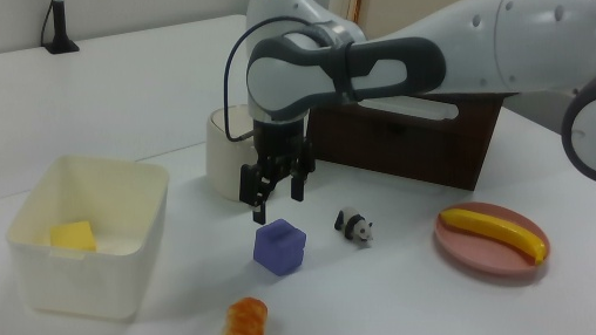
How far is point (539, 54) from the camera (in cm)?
68.7
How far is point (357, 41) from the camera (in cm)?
90.4
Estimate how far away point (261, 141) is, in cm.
103.3
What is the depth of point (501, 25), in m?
0.705
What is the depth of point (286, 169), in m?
1.082
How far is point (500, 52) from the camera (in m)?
0.710
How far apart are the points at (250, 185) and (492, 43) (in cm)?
42.7
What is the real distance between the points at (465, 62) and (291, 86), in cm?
20.0
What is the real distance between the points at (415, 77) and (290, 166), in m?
0.366
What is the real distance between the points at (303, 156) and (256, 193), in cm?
12.6
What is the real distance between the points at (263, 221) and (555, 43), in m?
0.526
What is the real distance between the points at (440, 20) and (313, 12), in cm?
21.3
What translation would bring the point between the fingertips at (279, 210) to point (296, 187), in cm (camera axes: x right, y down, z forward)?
2.7, -3.5, 1.8
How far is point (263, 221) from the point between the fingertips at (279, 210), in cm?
5.0
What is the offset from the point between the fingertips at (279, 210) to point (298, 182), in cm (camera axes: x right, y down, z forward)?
3.0, -4.4, 0.9
